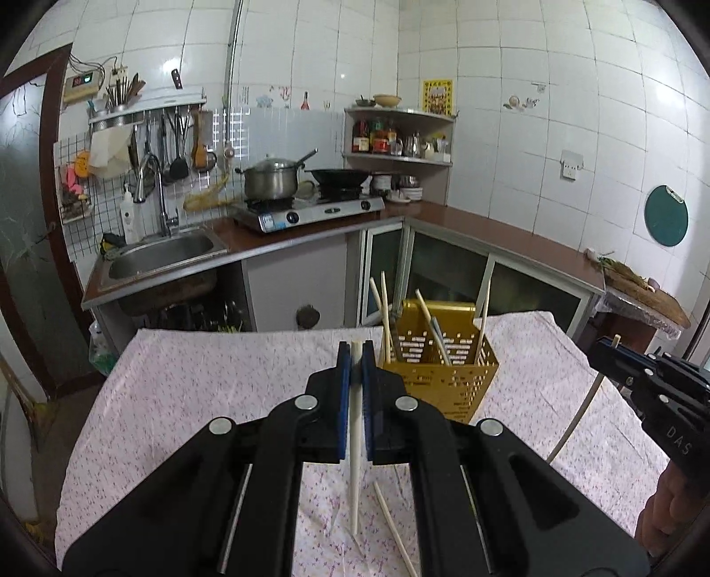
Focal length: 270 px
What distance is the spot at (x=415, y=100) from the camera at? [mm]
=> 1715 mm.
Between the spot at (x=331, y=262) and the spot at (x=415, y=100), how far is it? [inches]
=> 57.7 in.
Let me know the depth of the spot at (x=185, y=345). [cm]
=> 46.0 cm.
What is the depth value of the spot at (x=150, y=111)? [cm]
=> 77.4 cm.
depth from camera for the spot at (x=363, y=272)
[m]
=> 1.415 m.
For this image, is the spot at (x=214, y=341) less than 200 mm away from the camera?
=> Nope.
